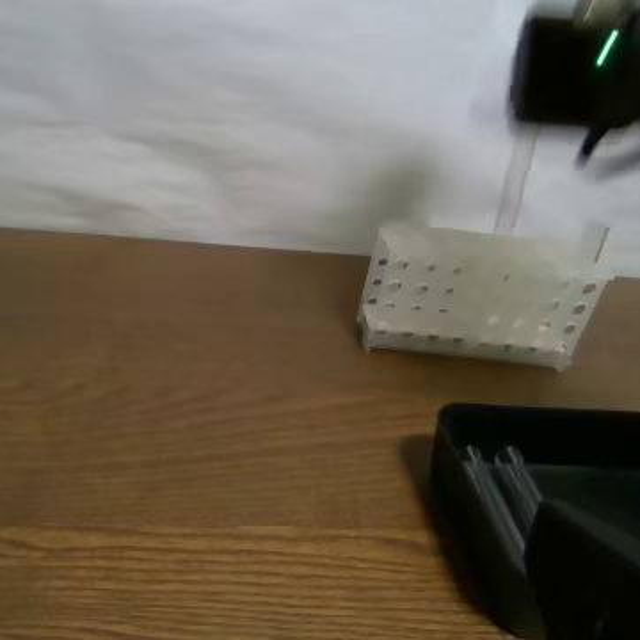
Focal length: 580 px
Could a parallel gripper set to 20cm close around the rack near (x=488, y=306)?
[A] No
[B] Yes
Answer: [B] Yes
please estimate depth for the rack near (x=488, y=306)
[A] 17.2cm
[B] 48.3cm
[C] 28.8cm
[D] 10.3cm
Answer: [B] 48.3cm
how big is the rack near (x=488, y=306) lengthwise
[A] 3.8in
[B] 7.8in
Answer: [B] 7.8in
